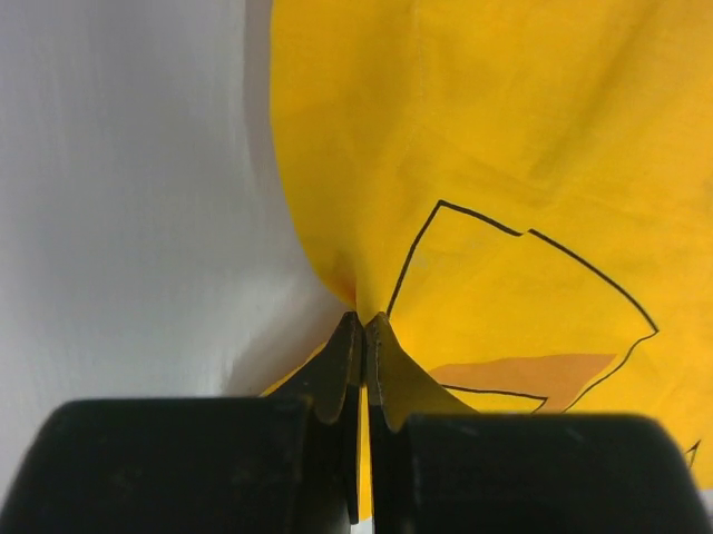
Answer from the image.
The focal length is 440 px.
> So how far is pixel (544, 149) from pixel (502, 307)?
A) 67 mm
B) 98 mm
A
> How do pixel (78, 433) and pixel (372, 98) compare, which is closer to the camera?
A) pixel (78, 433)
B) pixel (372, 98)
A
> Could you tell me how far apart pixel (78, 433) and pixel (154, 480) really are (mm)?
8 mm.
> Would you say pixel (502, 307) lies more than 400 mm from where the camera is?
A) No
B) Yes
A
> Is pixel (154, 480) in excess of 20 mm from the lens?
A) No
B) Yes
B
